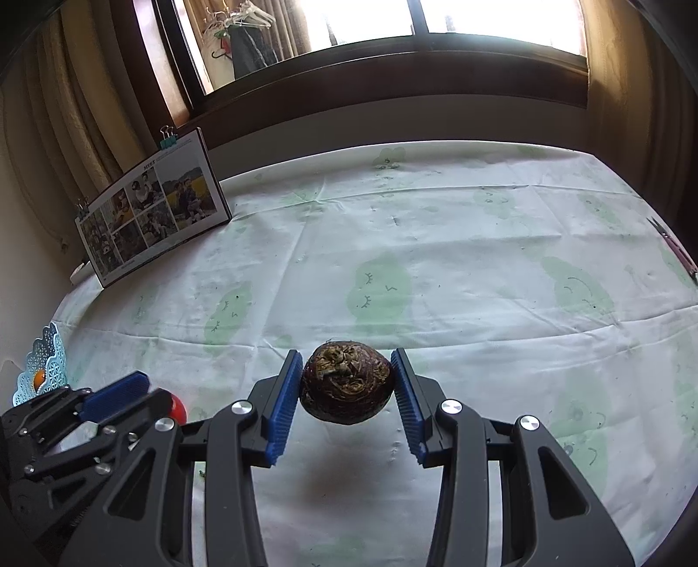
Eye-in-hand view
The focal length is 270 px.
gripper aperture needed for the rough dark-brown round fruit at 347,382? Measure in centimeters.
Around 3.9 cm, I'd say.
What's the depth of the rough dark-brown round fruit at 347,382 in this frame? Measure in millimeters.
Roughly 102 mm.
